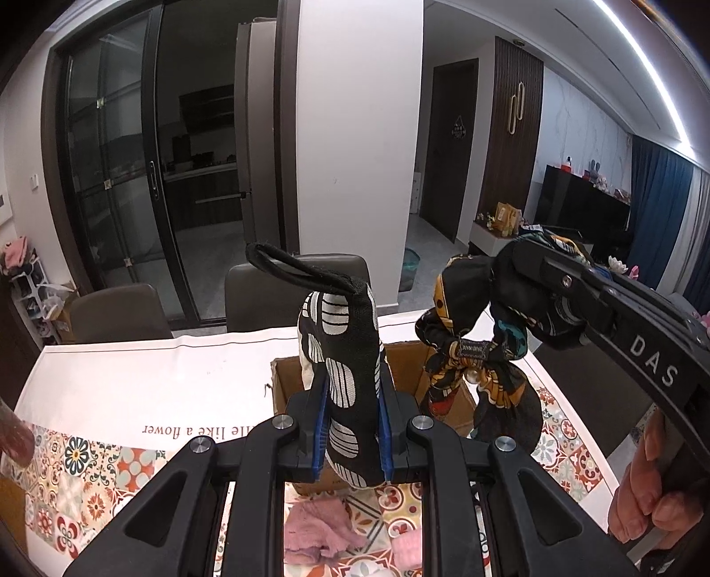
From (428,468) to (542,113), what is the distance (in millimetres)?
3142

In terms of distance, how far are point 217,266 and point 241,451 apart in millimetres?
2456

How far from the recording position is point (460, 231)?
2.658m

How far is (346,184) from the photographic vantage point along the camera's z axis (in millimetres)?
1227

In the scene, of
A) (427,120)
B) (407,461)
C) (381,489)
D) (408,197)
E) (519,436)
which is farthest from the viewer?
(427,120)

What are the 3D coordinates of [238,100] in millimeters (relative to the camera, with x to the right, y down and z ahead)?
(-584, -1040, 1039)

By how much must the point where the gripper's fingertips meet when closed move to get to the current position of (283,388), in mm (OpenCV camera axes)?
(-97, 88, 238)

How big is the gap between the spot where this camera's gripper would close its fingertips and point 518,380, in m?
0.108

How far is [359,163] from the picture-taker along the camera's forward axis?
117.3 cm

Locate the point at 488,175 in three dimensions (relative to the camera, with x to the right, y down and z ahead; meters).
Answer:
(1.254, -1.160, 2.088)

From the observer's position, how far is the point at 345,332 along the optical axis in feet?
0.302

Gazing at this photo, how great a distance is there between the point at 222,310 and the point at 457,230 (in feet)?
7.880

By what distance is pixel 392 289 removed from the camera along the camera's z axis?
166.5cm

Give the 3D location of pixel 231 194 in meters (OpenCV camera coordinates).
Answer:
(-1.384, -1.243, 2.763)

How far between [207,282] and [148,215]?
919 mm

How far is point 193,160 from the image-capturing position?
2.636 m

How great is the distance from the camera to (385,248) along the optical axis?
148.8 cm

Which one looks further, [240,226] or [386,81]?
[240,226]

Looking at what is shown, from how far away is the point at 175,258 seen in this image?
130.3cm

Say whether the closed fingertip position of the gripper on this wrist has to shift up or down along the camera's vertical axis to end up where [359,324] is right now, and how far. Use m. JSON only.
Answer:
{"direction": "up", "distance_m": 0.027}

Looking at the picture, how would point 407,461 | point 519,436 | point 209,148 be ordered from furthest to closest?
point 209,148
point 519,436
point 407,461

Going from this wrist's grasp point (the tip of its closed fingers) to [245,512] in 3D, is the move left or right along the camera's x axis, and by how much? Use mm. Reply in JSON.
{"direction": "left", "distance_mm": 24}

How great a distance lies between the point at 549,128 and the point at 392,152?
7.235 ft

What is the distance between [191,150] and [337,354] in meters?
3.686

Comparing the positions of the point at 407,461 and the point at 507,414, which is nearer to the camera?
the point at 407,461

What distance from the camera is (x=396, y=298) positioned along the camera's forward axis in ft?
5.649

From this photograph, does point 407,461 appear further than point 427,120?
No
